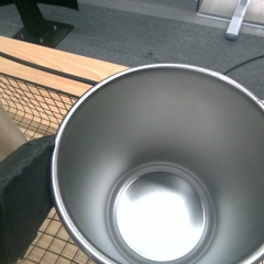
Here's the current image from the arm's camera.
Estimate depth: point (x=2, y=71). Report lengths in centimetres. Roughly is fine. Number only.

37

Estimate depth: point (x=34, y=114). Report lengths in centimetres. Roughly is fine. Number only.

32

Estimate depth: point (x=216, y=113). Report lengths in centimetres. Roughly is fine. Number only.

10

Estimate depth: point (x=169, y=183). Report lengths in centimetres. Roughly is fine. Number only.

13

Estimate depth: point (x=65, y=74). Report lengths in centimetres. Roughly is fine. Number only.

35

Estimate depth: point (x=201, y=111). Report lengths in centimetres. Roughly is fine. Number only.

10

